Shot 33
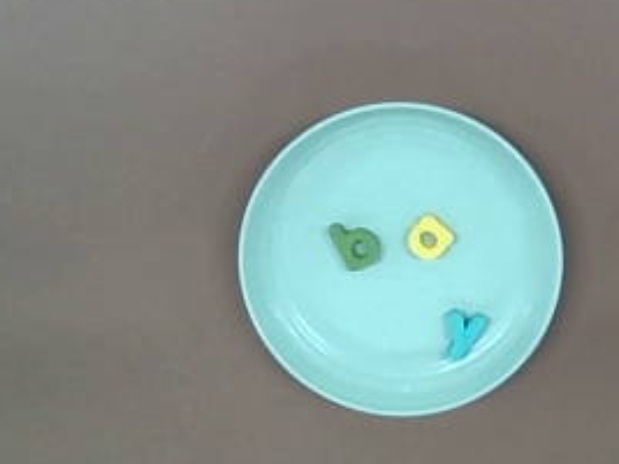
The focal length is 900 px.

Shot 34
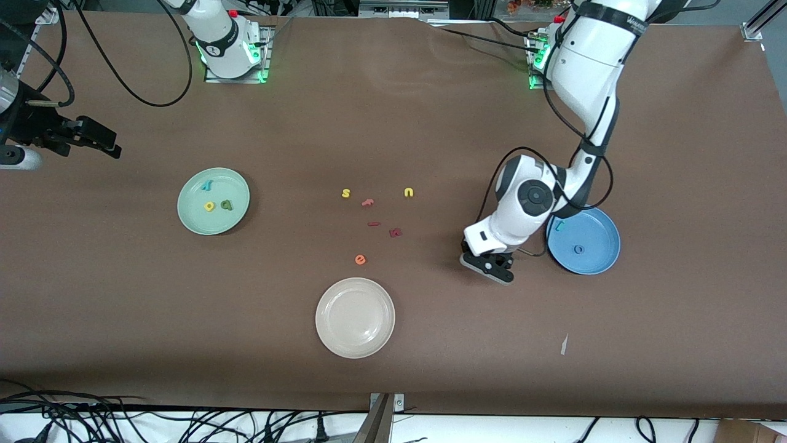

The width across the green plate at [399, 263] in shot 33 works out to 8 inches.
